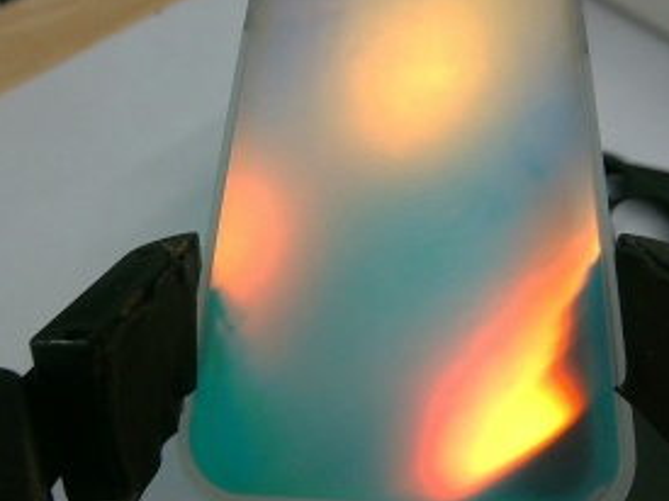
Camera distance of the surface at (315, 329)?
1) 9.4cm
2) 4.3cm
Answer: 1
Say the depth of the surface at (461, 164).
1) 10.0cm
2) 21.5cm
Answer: 1
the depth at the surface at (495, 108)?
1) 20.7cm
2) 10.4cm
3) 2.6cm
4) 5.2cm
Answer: 2
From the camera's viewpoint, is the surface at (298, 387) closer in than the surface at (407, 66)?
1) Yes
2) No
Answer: 1
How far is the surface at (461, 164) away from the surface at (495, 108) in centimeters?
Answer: 1.5cm
